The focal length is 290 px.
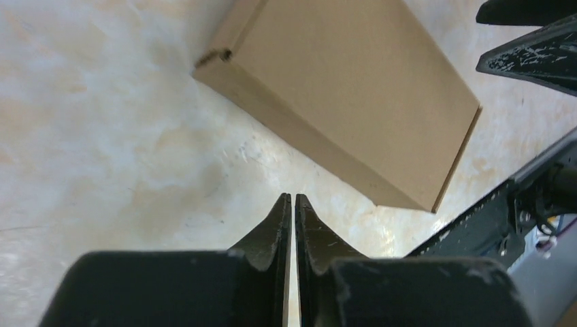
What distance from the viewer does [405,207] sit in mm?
220

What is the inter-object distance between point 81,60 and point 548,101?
0.501 metres

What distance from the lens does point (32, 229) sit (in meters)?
0.139

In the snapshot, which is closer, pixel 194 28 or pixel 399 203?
pixel 194 28

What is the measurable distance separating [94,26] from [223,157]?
91 mm

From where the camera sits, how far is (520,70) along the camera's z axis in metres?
0.168

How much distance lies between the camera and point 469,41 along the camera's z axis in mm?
284

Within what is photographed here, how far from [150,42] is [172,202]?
0.286 ft

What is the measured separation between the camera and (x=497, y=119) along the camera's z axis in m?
0.328

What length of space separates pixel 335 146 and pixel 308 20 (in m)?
0.065

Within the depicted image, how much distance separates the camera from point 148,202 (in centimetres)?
16.2

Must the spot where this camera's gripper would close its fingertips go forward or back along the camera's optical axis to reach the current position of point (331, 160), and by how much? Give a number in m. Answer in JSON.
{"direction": "forward", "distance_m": 0.043}

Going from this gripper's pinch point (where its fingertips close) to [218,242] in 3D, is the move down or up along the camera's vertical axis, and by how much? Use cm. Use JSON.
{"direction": "down", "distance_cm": 3.0}

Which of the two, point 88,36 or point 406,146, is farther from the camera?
point 406,146

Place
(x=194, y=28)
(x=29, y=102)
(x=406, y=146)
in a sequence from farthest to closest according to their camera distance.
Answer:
(x=406, y=146), (x=194, y=28), (x=29, y=102)

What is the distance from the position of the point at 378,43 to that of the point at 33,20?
16.5 centimetres

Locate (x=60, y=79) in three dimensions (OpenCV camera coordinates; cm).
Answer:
(-10.9, -3.9, 13.6)

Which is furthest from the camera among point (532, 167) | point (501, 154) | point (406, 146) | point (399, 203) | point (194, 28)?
point (532, 167)

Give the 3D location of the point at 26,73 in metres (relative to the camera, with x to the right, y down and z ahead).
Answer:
(-0.119, -0.040, 0.130)

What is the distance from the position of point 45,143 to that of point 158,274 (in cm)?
14.7

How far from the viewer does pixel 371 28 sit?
6.21 inches

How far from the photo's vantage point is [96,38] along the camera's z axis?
140mm

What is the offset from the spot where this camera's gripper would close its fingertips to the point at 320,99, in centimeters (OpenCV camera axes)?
(1.4, -5.2, -0.1)

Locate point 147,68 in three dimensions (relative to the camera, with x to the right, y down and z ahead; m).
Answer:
(-0.076, -0.050, 0.153)

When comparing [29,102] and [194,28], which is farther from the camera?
[194,28]

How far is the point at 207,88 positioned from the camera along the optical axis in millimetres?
169

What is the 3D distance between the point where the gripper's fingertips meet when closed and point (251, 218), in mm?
56
